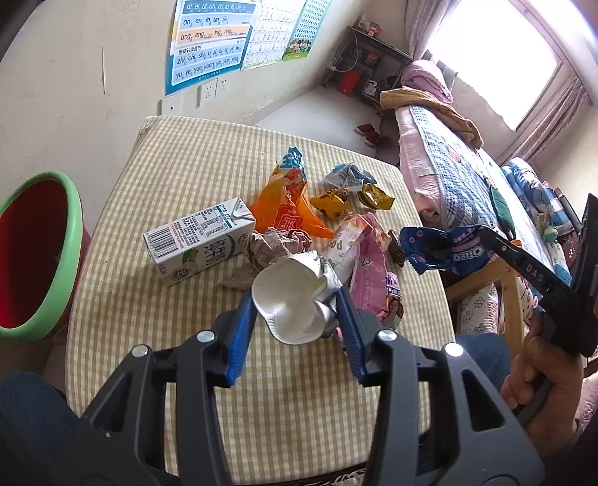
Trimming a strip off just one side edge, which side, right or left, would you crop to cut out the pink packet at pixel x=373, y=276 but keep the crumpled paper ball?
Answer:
Right.
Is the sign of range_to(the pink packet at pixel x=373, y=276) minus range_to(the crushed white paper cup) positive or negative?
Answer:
Positive.
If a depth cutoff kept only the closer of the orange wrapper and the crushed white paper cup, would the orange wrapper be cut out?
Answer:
Yes.
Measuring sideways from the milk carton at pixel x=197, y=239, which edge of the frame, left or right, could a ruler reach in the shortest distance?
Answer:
Left.
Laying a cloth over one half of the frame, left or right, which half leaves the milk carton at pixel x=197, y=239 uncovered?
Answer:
Right.
